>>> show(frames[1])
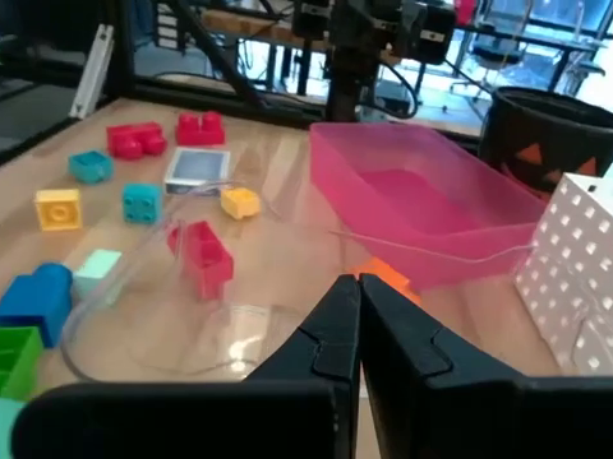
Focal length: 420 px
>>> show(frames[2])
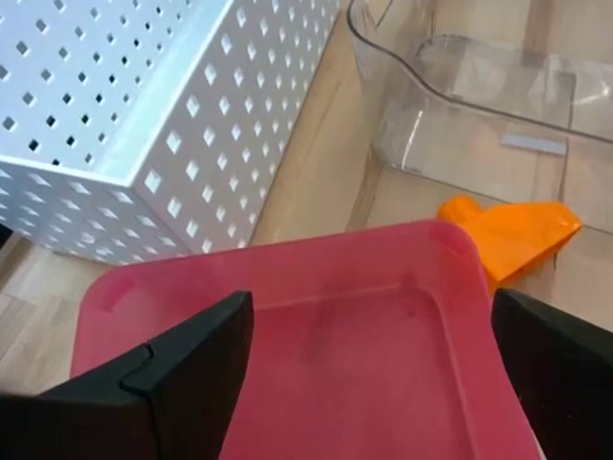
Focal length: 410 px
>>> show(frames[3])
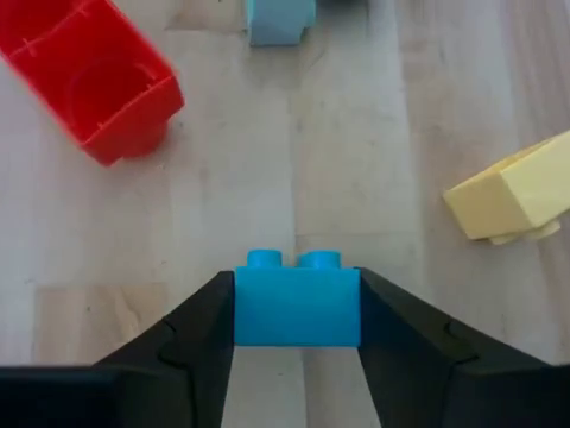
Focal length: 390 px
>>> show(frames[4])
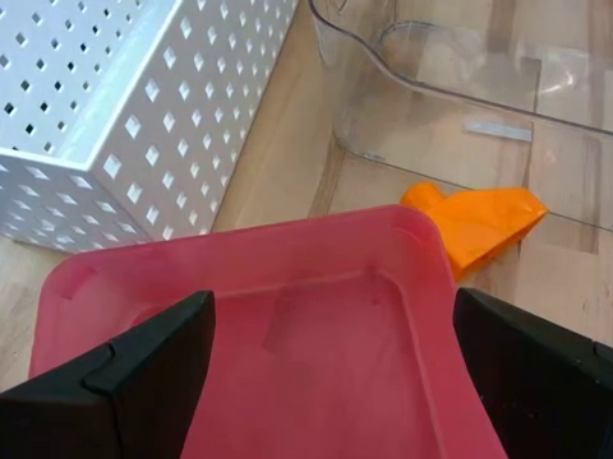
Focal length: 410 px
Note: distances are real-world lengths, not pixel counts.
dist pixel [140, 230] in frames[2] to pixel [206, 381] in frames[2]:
139mm.
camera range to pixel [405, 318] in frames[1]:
78mm.
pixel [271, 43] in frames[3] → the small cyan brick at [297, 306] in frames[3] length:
100mm.
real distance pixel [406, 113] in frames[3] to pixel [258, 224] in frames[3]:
70mm.
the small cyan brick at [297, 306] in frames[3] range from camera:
92mm.
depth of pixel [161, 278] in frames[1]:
351mm.
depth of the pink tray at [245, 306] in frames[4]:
246mm.
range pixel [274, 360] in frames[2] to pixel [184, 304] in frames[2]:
62mm.
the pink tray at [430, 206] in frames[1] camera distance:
532mm.
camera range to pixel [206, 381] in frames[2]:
78mm.
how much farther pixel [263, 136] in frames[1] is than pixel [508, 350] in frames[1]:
312mm.
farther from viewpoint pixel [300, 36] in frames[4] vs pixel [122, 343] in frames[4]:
Pixel [300, 36] in frames[4].
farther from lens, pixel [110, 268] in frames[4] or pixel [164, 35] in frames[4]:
Pixel [110, 268] in frames[4].
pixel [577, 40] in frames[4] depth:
325mm.
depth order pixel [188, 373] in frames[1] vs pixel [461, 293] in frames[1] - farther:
Pixel [461, 293] in frames[1].
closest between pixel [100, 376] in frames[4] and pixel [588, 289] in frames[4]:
Pixel [100, 376] in frames[4].
